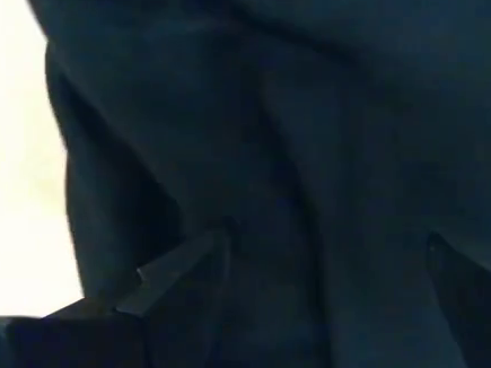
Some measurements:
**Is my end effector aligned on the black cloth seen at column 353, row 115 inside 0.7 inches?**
No

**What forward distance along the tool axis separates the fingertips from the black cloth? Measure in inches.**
1.6 inches

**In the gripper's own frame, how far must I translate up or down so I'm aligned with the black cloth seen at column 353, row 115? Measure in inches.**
Up by 1.3 inches

